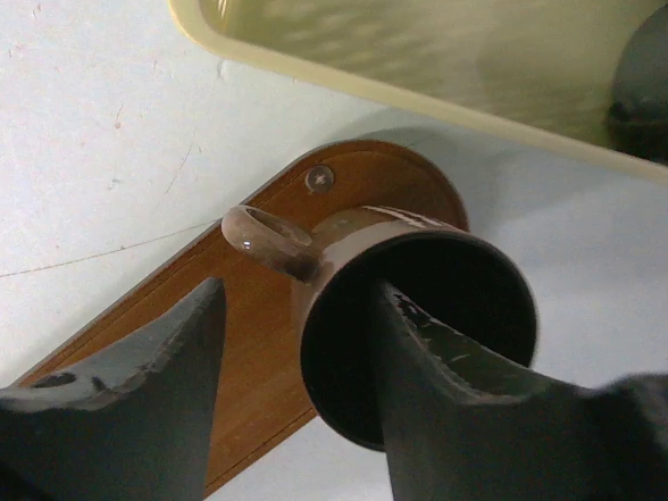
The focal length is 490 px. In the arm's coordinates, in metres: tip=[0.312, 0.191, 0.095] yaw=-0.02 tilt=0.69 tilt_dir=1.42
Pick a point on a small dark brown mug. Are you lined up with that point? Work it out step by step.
Small dark brown mug: pixel (374, 244)
Going straight down, the gripper lands at: (294, 286)
Error right in the image ≈ 0.018 m
Error up in the image ≈ 0.019 m
Image right, in the arm's axes = (cos(yaw), sin(yaw)) = (cos(-0.02), sin(-0.02)) = (1.000, -0.020)
Image up, in the arm's axes = (-sin(yaw), cos(yaw)) = (0.020, 1.000)
Move = error right × image right + error up × image up = 0.018 × (1.000, -0.020) + 0.019 × (0.020, 1.000) = (0.018, 0.019) m
Goal = tip + move = (0.312, 0.191) + (0.018, 0.019) = (0.330, 0.210) m
Distance to move = √(0.018² + 0.019²) = 0.026 m
Lined up (within 0.02 m)? 0.026 ≥ 0.02, so no
